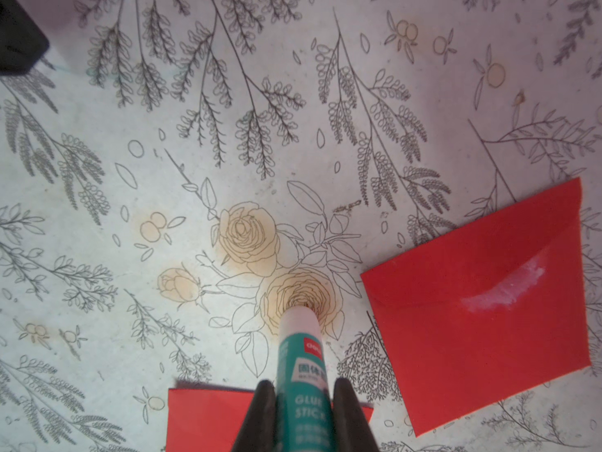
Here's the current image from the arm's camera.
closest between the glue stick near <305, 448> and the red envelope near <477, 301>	The glue stick.
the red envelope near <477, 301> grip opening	100 millimeters.
